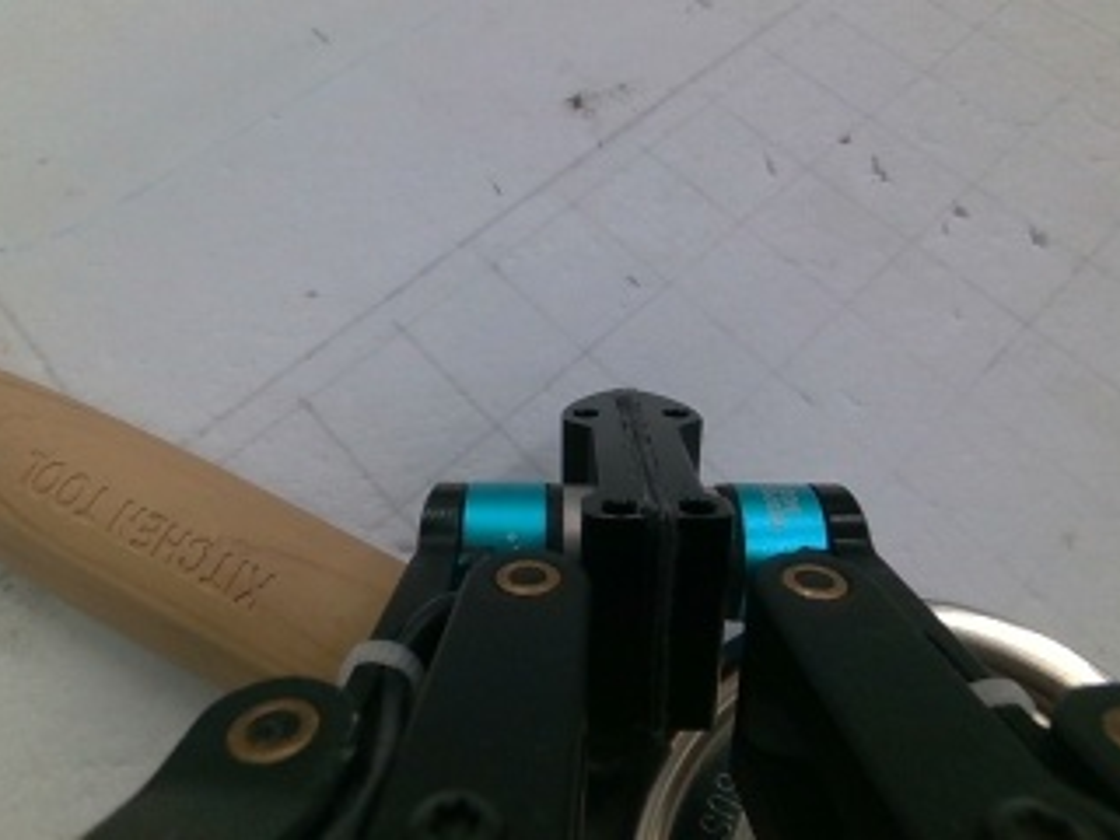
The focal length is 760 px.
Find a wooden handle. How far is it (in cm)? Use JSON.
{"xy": [222, 575], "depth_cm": 8.4}
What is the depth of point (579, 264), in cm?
13.3
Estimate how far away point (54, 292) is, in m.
0.129
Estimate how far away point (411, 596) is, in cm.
7.4
